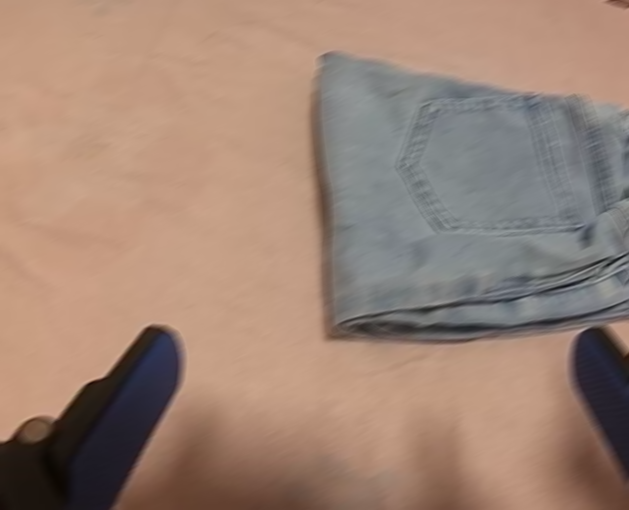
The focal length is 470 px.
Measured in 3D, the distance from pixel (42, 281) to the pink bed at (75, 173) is 8 centimeters.
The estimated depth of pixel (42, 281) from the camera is 21 centimeters.
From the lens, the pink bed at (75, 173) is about 26 centimeters away.
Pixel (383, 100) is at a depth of 25 centimeters.
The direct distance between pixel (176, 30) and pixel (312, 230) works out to 23 centimeters.
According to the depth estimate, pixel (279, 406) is 19 centimeters from the camera.
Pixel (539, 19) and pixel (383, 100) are 34 centimeters apart.
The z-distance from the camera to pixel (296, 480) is 18 centimeters.
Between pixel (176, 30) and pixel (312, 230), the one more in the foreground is pixel (312, 230).
